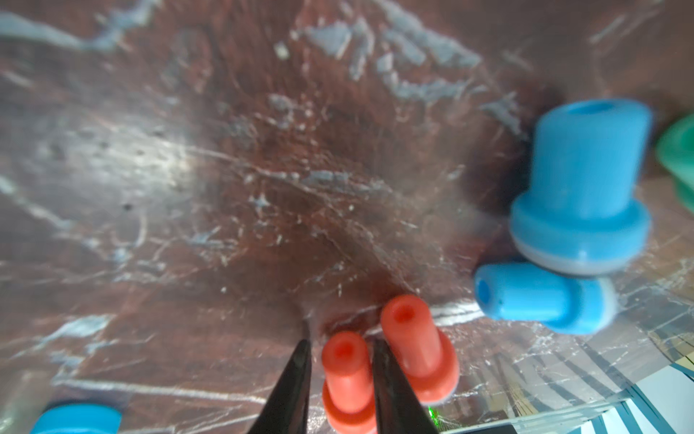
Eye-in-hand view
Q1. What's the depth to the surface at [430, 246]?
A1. Looks like 8.1 cm.

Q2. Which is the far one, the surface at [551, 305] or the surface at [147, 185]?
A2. The surface at [551, 305] is farther.

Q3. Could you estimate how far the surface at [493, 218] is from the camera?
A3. 8.0 cm, roughly.

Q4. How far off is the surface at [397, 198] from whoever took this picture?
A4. It's 6.7 cm away.

